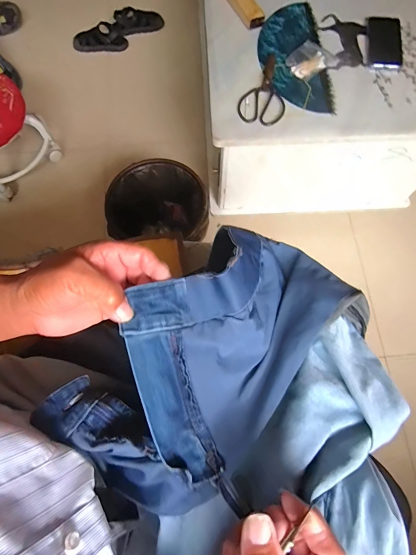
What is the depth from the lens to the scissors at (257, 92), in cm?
70.3
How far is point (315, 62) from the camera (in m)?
0.72
